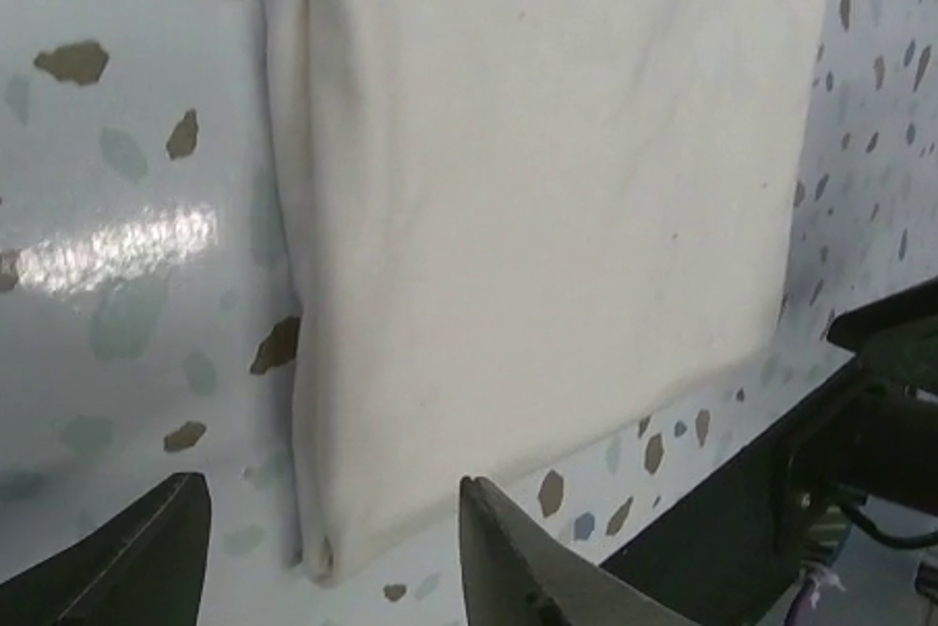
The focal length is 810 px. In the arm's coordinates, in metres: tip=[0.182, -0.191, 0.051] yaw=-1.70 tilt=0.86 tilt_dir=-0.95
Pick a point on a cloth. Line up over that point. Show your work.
Cloth: pixel (539, 57)
Where the gripper would land: (204, 416)
Offset right in the image ≈ 0.096 m
Offset up in the image ≈ 0.080 m
Image right, in the arm's axes = (cos(yaw), sin(yaw)) = (cos(-1.70), sin(-1.70)) = (-0.129, -0.992)
Image up, in the arm's axes = (-sin(yaw), cos(yaw)) = (0.992, -0.129)
Move = offset right * image right + offset up * image up = 0.096 * (-0.129, -0.992) + 0.080 * (0.992, -0.129) = (0.067, -0.106) m
Target = tip + move = (0.182, -0.191) + (0.067, -0.106) = (0.249, -0.297) m
Distance to move = sqrt(0.067^2 + (-0.106)^2) = 0.125 m
Lined up before moving (within 0.02 m)? 0.125 >= 0.02, so no
